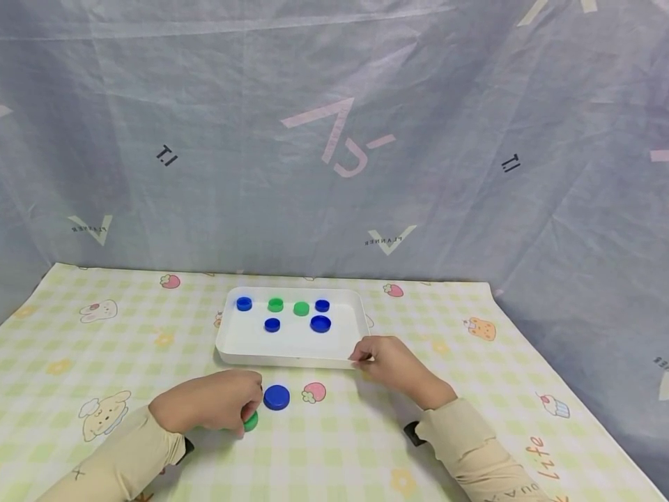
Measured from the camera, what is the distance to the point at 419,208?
71.2 centimetres

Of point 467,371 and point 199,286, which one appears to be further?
point 199,286

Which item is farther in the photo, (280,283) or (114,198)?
(280,283)

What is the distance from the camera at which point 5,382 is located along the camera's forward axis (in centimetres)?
44.5

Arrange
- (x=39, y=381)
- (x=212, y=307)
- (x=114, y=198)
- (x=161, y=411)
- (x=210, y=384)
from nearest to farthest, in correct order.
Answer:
(x=161, y=411)
(x=210, y=384)
(x=39, y=381)
(x=114, y=198)
(x=212, y=307)

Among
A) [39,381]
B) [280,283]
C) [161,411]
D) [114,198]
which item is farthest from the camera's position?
[280,283]

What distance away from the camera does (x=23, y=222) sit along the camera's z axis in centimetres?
55.2

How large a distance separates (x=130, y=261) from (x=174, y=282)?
11.2 centimetres

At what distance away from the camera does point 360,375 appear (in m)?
0.561

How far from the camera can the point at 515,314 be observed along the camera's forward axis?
797mm

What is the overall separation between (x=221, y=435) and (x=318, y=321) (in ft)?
0.899

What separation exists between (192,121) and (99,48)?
5.90 inches

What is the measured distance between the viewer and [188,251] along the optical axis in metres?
0.674

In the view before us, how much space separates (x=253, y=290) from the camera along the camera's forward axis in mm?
686

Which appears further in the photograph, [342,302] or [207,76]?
[342,302]

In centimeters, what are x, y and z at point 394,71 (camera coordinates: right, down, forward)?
(8.6, -29.2, 49.8)

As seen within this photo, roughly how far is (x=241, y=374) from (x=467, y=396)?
1.205 ft

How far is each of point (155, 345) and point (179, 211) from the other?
10.82 inches

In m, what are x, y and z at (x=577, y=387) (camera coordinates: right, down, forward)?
(0.433, 0.274, 0.658)

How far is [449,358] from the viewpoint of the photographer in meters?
0.631

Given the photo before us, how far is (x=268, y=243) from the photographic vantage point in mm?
684

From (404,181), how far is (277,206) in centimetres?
24.7

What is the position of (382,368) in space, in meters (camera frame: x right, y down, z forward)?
(0.065, 0.184, 0.475)
